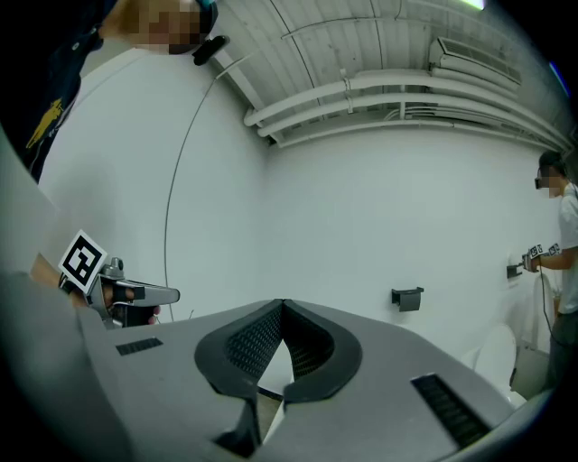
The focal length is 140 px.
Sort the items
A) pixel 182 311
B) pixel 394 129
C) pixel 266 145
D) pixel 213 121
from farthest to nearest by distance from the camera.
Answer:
1. pixel 266 145
2. pixel 394 129
3. pixel 213 121
4. pixel 182 311

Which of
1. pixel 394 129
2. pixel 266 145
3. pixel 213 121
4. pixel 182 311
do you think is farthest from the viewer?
pixel 266 145

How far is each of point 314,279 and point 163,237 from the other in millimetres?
895

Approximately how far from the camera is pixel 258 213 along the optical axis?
1.17m

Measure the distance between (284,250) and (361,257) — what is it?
55.2 centimetres

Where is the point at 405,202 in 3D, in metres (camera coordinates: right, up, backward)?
(0.819, 0.197, -0.761)

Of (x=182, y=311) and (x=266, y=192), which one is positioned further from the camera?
(x=266, y=192)

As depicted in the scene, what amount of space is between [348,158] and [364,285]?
3.205ft

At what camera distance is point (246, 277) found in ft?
3.17

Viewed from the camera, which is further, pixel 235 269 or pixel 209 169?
pixel 235 269

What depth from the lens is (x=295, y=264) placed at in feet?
3.19

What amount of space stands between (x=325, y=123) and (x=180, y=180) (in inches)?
55.67

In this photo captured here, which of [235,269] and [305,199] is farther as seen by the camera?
[305,199]

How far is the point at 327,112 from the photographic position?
0.86 meters

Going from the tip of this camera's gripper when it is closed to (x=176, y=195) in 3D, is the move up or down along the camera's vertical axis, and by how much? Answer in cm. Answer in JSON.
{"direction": "up", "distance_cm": 22.6}

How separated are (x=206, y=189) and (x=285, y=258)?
70.6 centimetres

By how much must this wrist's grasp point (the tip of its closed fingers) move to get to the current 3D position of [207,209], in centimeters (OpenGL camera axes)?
(-44.9, 17.4, -60.6)

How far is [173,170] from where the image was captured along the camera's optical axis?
1.716 ft

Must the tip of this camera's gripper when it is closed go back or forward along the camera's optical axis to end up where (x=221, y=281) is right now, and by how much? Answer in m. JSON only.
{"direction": "forward", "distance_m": 0.660}

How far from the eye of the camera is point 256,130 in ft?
3.79

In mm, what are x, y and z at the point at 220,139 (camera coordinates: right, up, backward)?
(-457, 632, -785)

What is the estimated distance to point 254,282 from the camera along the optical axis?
3.429 ft

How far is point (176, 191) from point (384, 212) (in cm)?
122.7

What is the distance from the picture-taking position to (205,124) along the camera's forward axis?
658 millimetres

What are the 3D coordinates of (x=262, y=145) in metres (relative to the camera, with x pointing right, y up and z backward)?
(-0.253, 0.871, -1.253)

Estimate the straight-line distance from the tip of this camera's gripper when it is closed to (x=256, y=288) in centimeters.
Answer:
105.6

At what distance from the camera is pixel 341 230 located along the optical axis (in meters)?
0.90
